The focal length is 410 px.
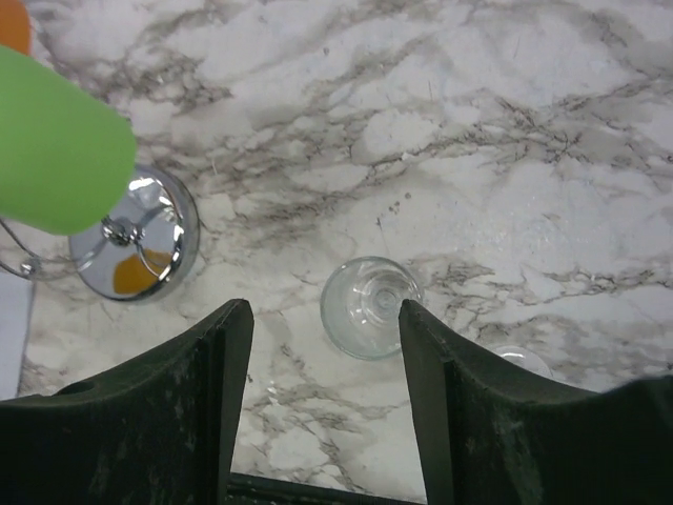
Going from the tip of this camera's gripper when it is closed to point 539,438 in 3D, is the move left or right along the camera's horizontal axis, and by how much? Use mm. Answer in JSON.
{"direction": "right", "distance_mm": 30}

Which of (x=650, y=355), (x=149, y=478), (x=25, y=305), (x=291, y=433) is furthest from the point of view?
(x=25, y=305)

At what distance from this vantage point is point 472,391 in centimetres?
7.0

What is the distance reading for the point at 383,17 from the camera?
0.393 metres

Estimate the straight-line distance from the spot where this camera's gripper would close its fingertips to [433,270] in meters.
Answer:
0.238

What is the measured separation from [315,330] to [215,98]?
0.854 ft

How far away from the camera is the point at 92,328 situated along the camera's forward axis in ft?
1.452

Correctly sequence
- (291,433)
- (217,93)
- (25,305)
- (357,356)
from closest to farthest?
(357,356)
(291,433)
(217,93)
(25,305)

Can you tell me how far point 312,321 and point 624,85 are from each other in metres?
0.339

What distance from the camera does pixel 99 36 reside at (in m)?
0.463

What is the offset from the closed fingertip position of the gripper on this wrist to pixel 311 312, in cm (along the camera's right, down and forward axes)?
(-2.1, 3.5, 24.2)

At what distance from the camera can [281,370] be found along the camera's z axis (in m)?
0.394

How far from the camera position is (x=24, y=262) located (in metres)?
0.466

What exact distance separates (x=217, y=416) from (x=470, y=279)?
0.297 m

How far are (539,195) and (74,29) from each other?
536 millimetres

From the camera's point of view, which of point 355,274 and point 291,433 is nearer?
point 355,274

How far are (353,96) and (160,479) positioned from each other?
14.84 inches

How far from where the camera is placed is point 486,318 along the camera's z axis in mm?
357

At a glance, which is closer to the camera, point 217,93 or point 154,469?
point 154,469

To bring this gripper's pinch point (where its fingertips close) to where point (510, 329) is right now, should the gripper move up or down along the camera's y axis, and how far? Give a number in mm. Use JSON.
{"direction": "down", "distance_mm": 44}

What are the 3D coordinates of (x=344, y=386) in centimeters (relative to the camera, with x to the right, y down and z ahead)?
(0.4, 12.1, 38.0)

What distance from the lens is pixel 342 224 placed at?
1.278ft

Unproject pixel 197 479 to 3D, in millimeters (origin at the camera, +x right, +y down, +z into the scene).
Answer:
(-32, 50, 91)

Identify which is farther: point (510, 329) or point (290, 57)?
point (290, 57)

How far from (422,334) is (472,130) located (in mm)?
310

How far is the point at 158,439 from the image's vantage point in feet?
0.237

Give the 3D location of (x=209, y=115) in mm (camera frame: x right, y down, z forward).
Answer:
(-135, -146, 426)
